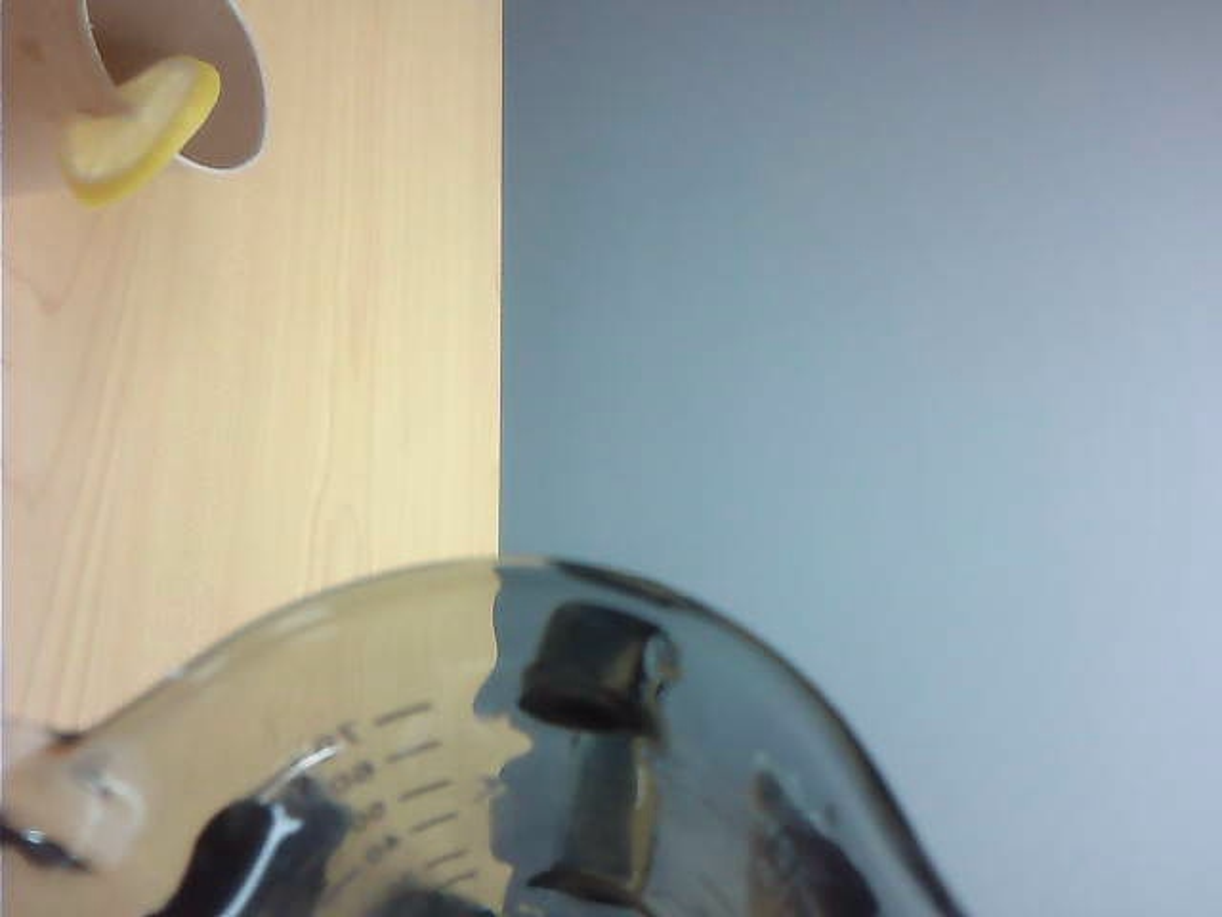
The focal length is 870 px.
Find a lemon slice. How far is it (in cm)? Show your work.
Position in the image: (140, 125)
Edge pixels: (70, 184), (215, 69)
Span in the image = √((215 - 70)² + (184 - 69)²) = 185 px
Actual span ≈ 5.1 cm
Distance from the camera = focal length × actual span / span in the image = 870 × 5.1 / 185 = 24.0 cm
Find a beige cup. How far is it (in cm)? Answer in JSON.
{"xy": [233, 106], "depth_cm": 30.7}
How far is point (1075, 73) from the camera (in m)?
0.625
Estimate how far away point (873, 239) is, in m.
0.643
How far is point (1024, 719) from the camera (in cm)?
54.6
